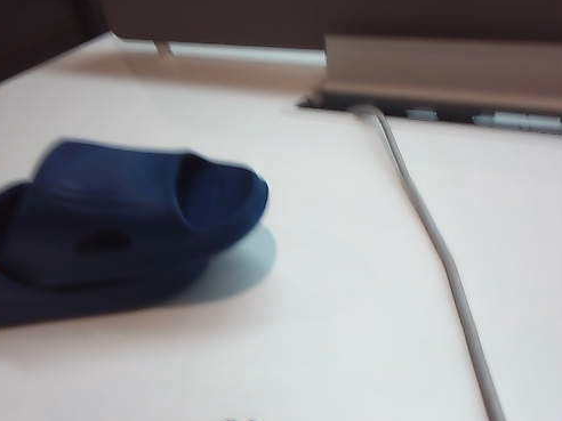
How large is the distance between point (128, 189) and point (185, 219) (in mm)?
41

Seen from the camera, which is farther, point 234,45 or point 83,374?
point 234,45

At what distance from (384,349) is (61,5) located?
349.4 cm

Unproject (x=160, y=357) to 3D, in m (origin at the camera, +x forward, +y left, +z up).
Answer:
(0.335, 0.078, -0.096)

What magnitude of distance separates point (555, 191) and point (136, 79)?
60.0 centimetres

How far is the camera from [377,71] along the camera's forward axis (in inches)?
25.56

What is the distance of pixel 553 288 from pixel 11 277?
35.9 cm

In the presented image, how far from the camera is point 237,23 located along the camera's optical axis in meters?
0.76

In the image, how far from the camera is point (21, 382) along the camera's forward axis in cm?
33.2

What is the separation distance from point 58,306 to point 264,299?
14.5cm

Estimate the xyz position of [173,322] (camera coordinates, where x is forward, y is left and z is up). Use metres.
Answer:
(0.360, 0.075, -0.078)

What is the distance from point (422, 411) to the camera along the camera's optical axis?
276mm

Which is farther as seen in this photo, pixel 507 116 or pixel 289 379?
pixel 507 116

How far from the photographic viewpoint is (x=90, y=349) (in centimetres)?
34.9

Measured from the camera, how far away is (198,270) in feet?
1.23

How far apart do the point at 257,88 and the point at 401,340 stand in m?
0.47

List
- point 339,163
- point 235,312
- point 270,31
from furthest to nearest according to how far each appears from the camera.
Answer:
point 270,31 → point 339,163 → point 235,312

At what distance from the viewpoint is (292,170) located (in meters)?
0.51

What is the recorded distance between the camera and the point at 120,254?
1.110 feet

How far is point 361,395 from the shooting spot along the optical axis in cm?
29.0

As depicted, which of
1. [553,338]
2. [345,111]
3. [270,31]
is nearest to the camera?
[553,338]

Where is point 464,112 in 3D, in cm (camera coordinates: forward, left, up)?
(57.0, -20.0, 10.7)

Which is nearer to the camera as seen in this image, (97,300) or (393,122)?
(97,300)
